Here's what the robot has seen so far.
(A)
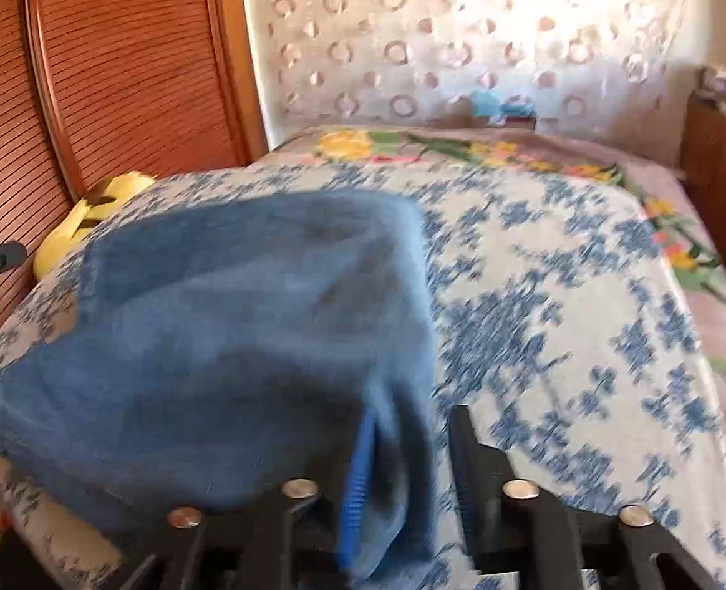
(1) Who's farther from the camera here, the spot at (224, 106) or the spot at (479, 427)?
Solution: spot at (224, 106)
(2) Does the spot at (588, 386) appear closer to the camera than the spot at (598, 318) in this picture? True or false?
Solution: True
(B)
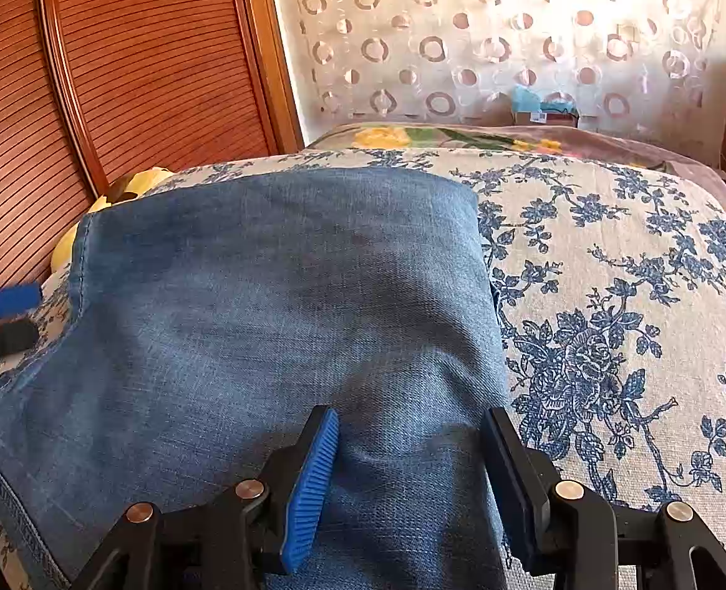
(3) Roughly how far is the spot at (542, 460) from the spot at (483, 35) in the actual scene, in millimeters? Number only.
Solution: 1985
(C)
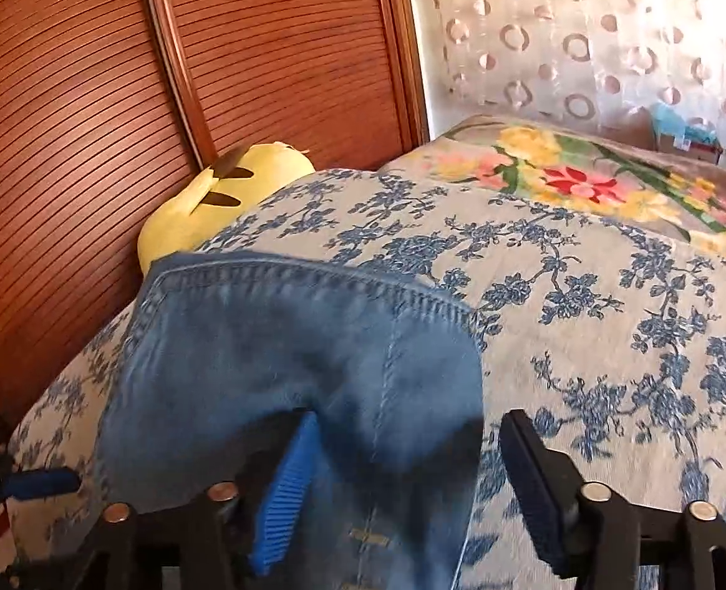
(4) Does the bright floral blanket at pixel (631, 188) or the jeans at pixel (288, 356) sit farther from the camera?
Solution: bright floral blanket
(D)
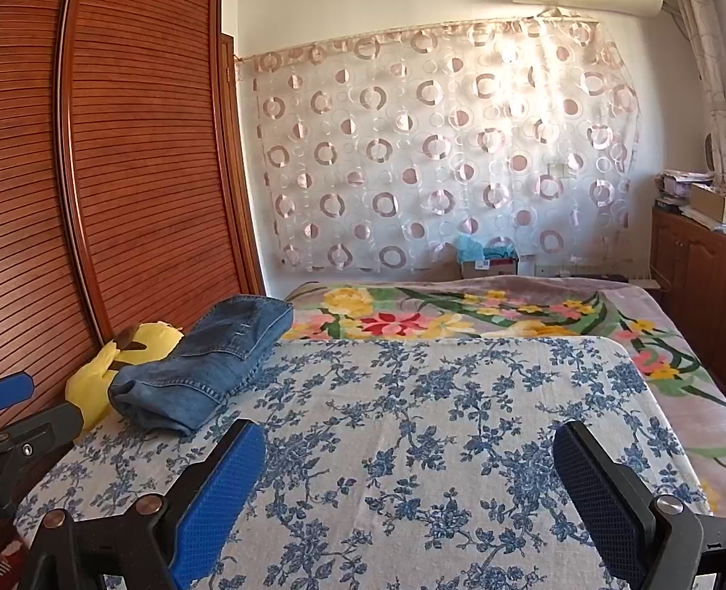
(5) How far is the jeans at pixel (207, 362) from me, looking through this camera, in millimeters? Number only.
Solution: 415
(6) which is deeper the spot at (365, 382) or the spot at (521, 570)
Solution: spot at (365, 382)
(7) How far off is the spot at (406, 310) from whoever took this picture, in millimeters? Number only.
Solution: 1300
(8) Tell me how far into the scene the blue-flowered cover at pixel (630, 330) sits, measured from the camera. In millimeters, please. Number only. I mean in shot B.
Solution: 158
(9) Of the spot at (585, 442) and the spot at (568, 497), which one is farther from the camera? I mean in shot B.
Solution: spot at (585, 442)
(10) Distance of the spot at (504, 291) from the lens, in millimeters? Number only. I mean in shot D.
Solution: 1329
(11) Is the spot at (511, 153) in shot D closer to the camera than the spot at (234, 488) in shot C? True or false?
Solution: False
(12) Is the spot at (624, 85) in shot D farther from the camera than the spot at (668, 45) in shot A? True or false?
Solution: True
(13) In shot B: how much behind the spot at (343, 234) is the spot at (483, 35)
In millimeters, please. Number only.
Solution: 1298
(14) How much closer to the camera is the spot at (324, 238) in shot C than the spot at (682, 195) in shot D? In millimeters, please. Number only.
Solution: 1079
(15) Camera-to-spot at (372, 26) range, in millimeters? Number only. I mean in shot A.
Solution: 1640
